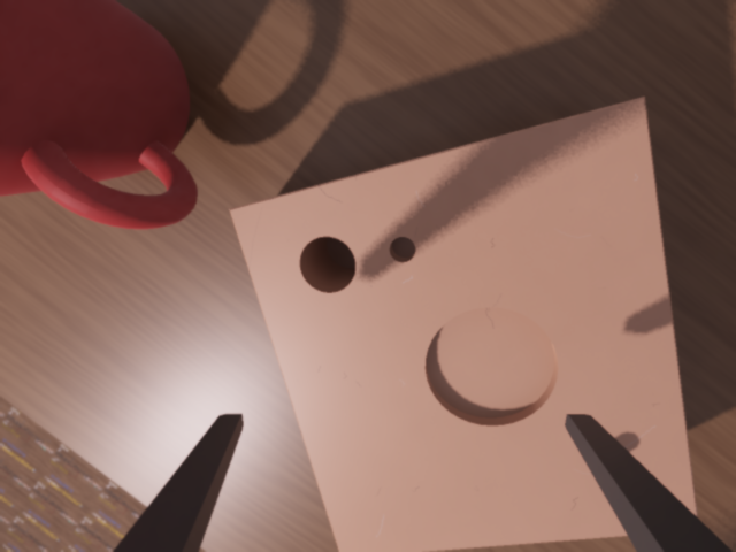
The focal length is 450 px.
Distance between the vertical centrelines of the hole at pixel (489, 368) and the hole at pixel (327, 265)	6.0cm
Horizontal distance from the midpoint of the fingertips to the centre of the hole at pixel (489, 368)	2.4cm
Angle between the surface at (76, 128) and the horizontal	88°
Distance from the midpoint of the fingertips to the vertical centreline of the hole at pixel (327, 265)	4.3cm
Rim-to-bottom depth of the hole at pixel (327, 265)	3.4cm
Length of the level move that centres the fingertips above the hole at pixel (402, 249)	3.9cm
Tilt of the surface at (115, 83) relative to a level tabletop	87°
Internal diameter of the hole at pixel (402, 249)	0.8cm
